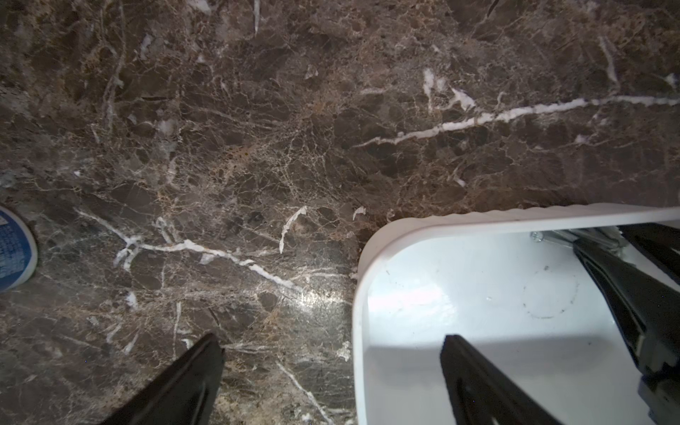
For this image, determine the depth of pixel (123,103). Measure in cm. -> Looks like 17.0 centimetres.
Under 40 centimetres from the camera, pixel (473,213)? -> yes
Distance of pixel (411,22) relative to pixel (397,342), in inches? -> It's about 9.2 inches.
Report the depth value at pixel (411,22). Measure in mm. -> Roughly 163 millimetres from the viewpoint.
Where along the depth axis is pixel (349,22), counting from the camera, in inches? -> About 6.4 inches.
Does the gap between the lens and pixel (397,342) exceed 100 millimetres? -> yes
